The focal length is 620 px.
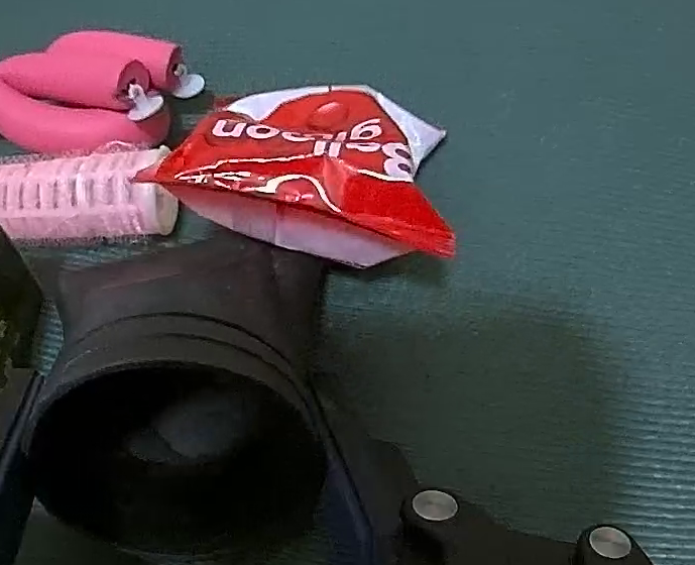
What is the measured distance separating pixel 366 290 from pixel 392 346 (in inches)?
0.63

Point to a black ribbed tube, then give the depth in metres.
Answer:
[182,347], 0.090 metres

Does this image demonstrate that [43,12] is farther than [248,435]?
Yes

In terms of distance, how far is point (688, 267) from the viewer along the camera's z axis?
14.7 cm

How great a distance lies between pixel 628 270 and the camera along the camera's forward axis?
0.487ft

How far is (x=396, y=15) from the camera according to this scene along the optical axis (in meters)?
0.192

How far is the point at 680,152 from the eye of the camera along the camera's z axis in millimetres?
162

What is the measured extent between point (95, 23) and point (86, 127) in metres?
0.079

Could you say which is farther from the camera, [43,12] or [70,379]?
[43,12]

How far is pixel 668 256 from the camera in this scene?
5.86 inches

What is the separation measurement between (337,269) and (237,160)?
0.126ft

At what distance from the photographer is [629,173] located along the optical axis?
0.529 ft

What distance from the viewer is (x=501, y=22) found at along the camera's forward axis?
0.613ft

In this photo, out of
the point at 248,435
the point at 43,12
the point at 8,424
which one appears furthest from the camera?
the point at 43,12

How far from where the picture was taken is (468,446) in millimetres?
131

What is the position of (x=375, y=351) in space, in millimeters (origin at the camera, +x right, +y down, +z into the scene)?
(7, 16, 143)

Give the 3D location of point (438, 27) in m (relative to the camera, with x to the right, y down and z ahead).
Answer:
(0.033, -0.079, 0.189)

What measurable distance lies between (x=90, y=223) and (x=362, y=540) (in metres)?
0.112
